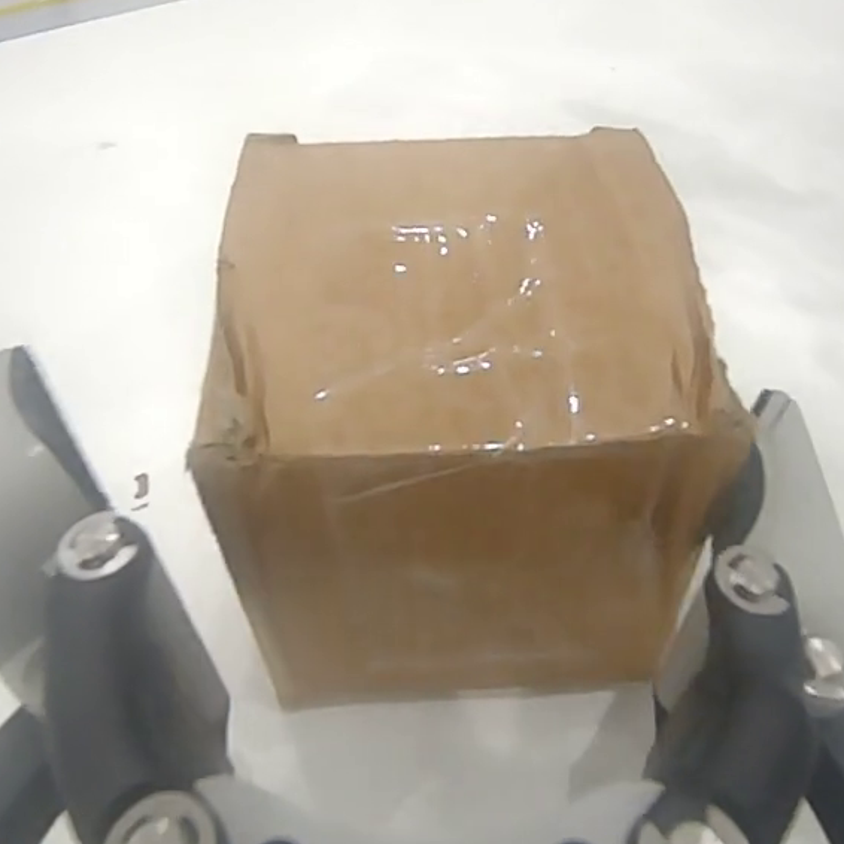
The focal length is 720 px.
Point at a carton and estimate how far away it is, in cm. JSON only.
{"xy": [451, 406], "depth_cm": 9.6}
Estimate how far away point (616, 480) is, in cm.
9.8
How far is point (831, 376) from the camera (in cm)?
20.9
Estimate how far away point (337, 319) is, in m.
0.105
